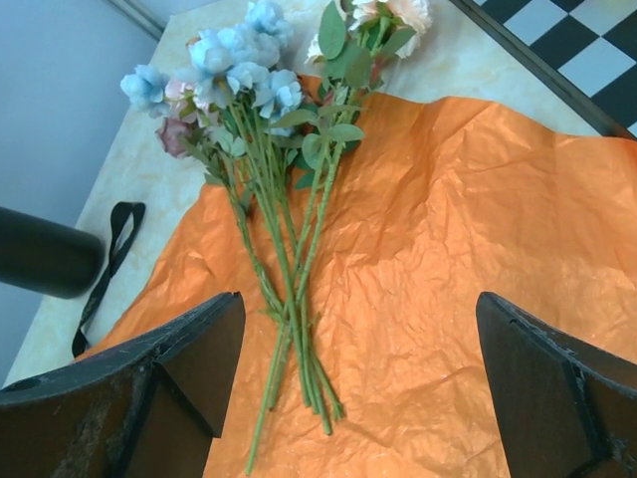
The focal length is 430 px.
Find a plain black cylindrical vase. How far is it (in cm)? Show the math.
Pixel: (12, 248)
Endpoints: (8, 282), (28, 215)
Size in the image = sqrt((28 - 8)^2 + (282 - 215)^2) = 70 px
Physical size: about 8.7 cm
Depth = focal length * physical size / size in the image = 430 * 8.7 / 70 = 53.4 cm
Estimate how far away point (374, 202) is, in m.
0.394
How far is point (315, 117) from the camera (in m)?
0.436
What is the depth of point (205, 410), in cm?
11.3
